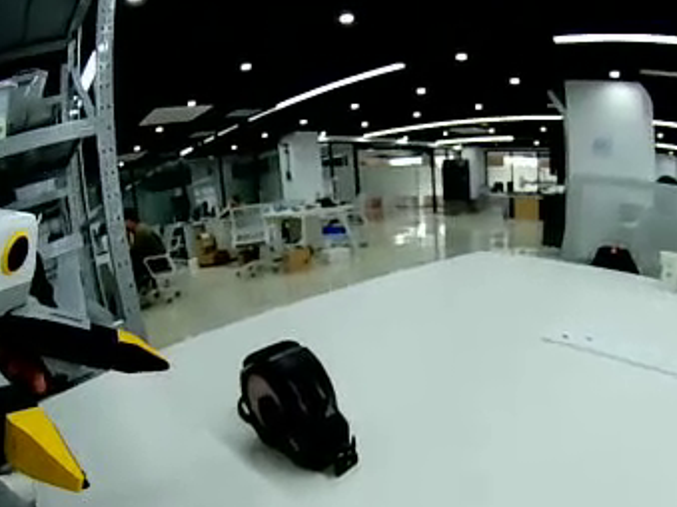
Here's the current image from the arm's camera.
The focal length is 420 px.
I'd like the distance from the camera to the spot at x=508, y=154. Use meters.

approx. 5.297 meters

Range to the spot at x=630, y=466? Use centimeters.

approx. 23.1 centimeters

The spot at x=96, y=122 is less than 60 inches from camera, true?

yes

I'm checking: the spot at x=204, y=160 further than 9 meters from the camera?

no

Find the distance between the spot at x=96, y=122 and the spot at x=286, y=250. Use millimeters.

approx. 4035 millimeters

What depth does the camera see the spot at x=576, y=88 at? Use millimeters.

approx. 4435 millimeters

